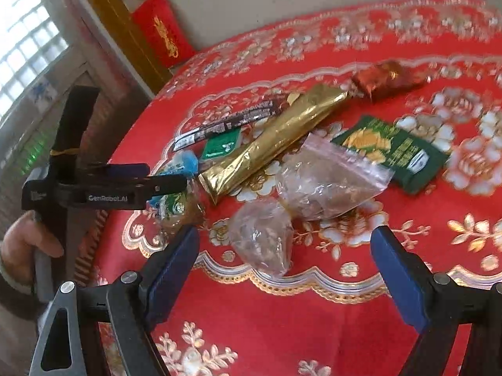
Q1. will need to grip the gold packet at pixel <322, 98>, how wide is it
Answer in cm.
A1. 2.8 centimeters

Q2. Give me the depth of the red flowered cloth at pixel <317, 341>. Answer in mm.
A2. 124 millimeters

